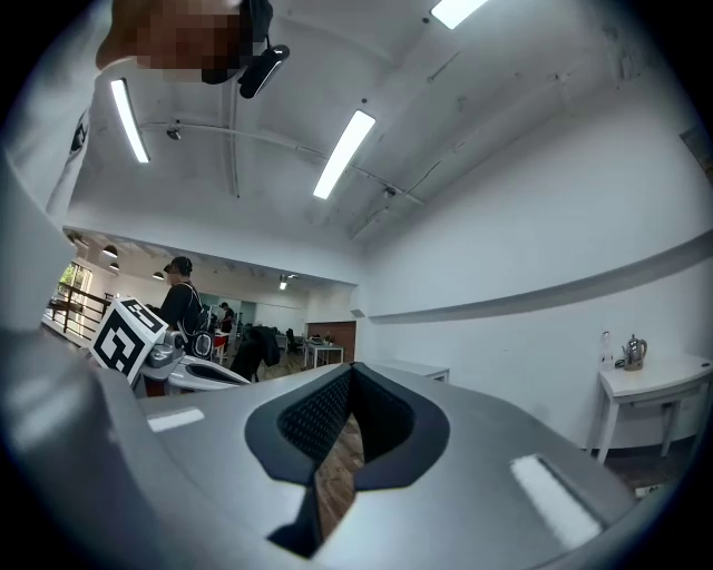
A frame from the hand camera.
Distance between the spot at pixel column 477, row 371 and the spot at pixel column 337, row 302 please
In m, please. 3.853 meters.
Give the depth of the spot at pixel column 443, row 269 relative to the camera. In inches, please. 75.5 inches.
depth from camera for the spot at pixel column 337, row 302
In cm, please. 478.7 centimeters.
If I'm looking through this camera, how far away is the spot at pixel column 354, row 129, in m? 1.184 meters.
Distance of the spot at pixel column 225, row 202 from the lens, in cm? 245.0 centimeters.
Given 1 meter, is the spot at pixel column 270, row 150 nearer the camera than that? No.
